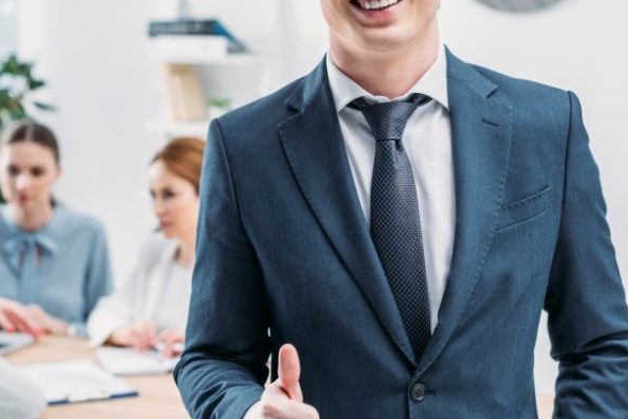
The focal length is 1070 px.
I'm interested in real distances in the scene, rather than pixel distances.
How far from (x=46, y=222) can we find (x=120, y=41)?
159cm

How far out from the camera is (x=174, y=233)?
9.99 ft

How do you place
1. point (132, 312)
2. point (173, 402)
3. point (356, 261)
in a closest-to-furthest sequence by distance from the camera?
point (356, 261) → point (173, 402) → point (132, 312)

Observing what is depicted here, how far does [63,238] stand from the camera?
3.48m

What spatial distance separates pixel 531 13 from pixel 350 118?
2.90 meters

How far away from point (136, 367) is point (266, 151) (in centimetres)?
157

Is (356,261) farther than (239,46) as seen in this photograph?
No

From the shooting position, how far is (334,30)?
1252 mm

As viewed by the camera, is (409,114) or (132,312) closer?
(409,114)

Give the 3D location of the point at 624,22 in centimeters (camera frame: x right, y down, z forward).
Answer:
(110, -66, 387)

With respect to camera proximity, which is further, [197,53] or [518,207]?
[197,53]

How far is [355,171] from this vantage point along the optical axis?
1284 millimetres

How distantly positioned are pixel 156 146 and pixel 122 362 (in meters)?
2.16

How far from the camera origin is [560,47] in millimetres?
3990

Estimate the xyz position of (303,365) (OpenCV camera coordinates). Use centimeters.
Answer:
(-1, 18, 124)

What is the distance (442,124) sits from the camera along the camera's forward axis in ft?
4.29

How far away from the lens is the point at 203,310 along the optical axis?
1.29 meters

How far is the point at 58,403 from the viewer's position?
8.09ft

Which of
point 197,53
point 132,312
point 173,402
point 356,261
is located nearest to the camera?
point 356,261

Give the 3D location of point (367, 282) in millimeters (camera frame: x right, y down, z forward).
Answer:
(59, 80, 1194)

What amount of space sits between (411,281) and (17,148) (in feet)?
7.89

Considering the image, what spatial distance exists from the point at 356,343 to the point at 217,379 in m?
0.18

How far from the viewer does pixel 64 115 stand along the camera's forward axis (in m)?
4.95
